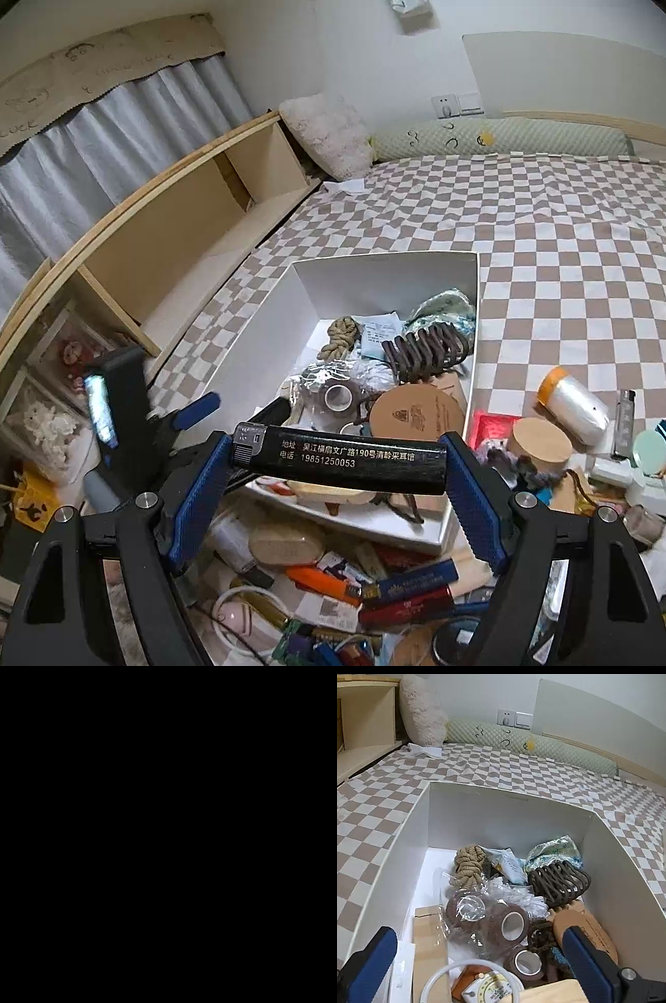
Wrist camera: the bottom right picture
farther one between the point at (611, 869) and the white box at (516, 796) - the white box at (516, 796)
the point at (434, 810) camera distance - 12.3 inches
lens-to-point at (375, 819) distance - 14.4 inches
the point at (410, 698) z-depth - 24.9 inches
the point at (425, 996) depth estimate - 5.4 inches
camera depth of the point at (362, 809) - 15.1 inches
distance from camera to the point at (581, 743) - 41.9 inches
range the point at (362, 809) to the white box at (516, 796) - 12.4 inches
